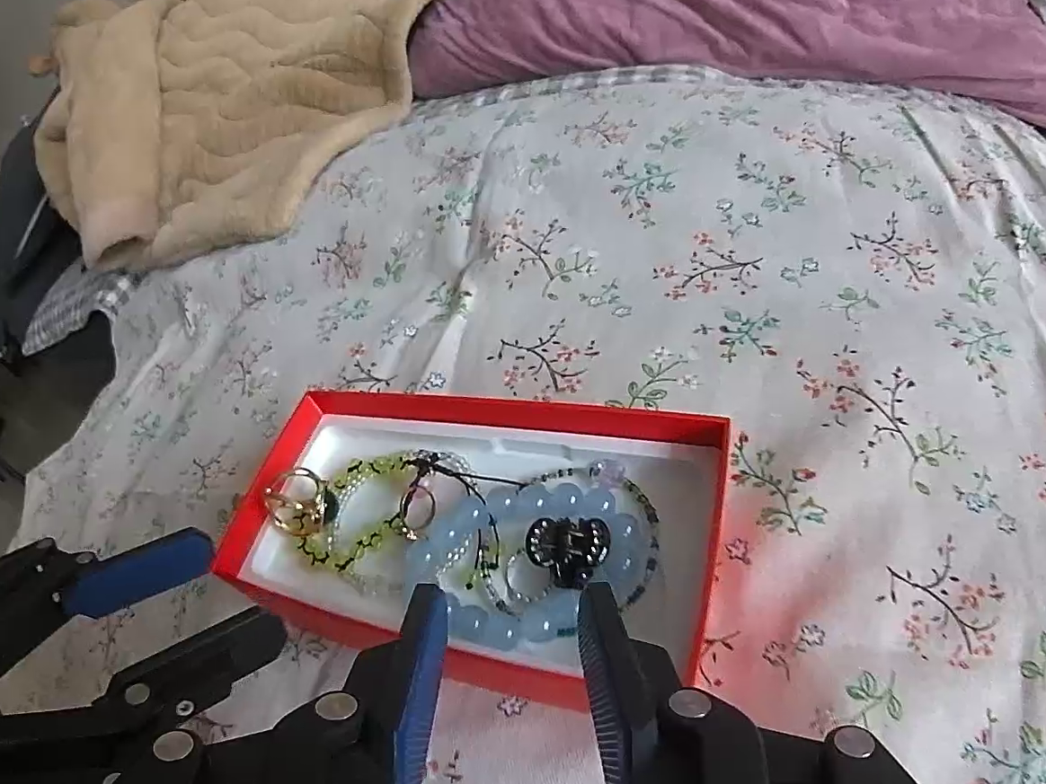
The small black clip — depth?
169 mm
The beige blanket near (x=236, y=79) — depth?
545 mm
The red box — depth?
208 mm
